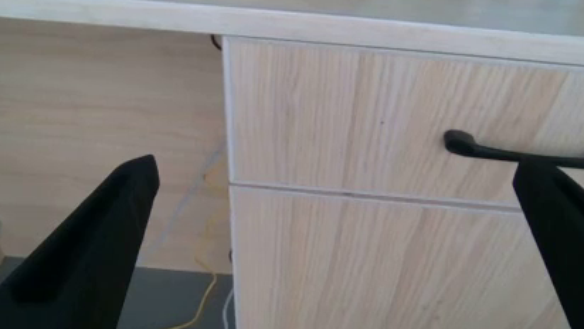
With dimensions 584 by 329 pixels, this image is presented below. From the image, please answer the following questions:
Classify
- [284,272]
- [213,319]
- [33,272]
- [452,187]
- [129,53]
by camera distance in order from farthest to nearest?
[213,319]
[129,53]
[284,272]
[452,187]
[33,272]

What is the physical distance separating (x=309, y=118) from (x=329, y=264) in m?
0.178

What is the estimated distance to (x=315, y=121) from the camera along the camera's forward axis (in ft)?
1.218

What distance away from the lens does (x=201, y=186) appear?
44.95 inches

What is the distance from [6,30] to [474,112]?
3.018ft

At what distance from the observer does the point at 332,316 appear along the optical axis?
1.773 feet

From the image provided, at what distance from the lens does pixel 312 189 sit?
41.7cm

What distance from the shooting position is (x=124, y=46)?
92.6cm

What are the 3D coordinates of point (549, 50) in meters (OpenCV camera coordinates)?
(0.171, -0.076, 0.310)

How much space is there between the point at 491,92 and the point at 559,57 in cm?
4.8

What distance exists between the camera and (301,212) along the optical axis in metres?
0.434

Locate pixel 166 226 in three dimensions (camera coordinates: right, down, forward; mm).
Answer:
(-331, 166, 1248)

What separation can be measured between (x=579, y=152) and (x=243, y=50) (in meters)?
0.271

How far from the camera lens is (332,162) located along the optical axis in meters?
0.396

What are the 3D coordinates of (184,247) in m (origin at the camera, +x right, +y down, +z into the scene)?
(-0.294, 0.233, 1.299)

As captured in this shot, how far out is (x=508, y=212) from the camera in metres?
0.408

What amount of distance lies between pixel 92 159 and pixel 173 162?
0.645 ft

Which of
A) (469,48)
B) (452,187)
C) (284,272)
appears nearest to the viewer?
(469,48)

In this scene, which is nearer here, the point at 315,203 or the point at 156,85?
the point at 315,203

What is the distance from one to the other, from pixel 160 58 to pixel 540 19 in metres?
0.757

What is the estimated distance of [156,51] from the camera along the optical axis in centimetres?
92.6

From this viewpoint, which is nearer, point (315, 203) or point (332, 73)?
point (332, 73)
